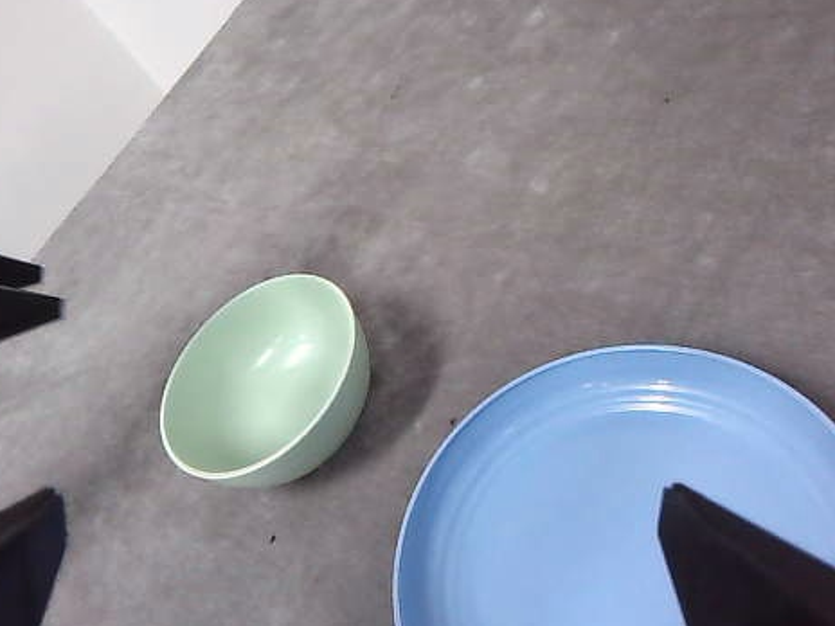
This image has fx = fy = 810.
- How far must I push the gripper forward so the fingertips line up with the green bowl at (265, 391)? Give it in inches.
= 14.7
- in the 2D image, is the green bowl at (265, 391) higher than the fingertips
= yep
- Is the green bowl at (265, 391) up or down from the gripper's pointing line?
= down
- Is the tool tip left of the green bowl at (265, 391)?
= nope
